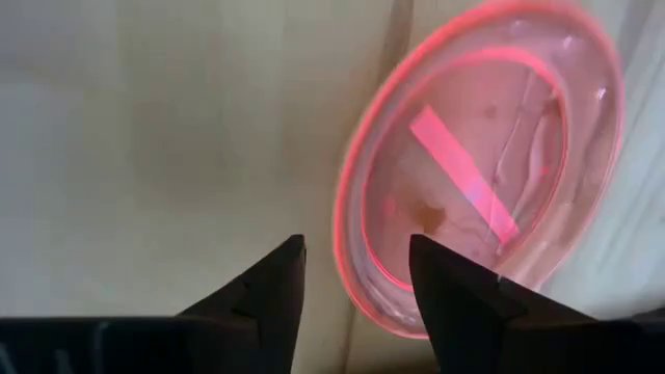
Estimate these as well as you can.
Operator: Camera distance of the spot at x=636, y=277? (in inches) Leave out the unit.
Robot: 10.8
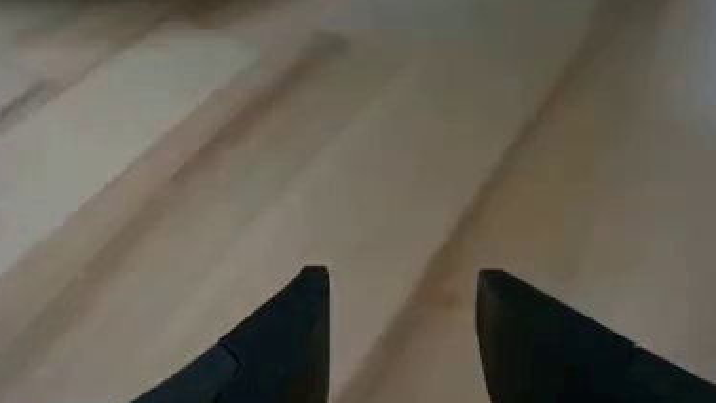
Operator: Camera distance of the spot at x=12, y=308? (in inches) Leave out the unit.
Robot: 6.1
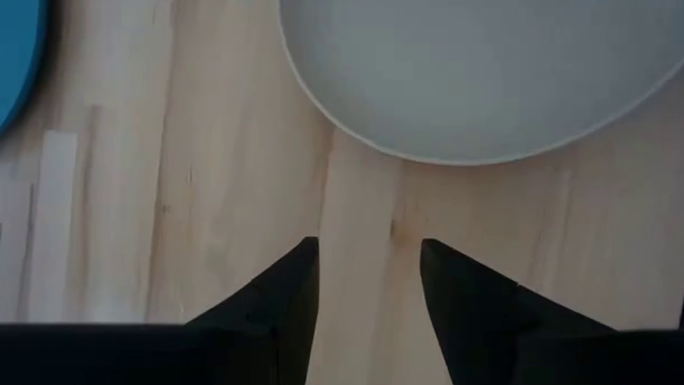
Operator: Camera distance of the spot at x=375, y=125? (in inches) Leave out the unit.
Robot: 8.2
